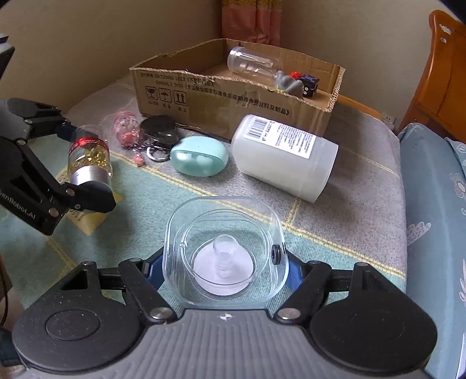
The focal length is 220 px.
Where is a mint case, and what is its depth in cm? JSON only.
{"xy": [199, 160], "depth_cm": 20.4}
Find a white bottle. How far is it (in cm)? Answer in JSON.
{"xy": [284, 154], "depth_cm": 15.8}
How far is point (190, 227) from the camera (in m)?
0.163
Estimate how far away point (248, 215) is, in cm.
17.0
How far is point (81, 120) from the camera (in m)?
0.288
